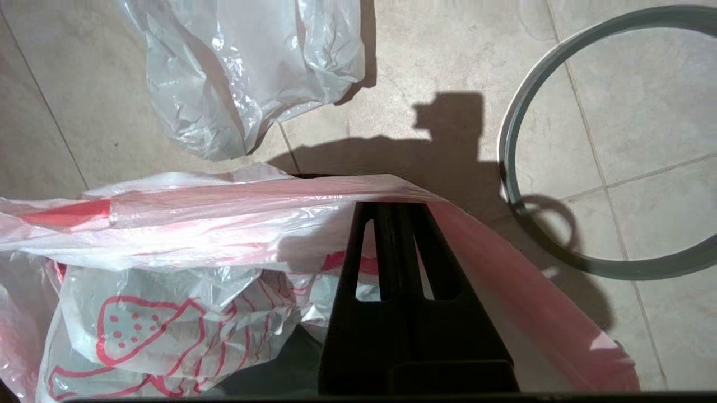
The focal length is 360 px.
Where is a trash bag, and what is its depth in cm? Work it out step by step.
Pixel: (255, 60)
Opposite edges: (147, 80), (358, 80)
Apparent span = 358 - 147 = 211 px
Actual span ≈ 19.5 cm
Distance from the camera = focal length · actual span / apparent span = 360 · 19.5 / 211 = 33.3 cm
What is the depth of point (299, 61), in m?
0.279
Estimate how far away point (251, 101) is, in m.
0.371
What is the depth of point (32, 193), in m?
0.528
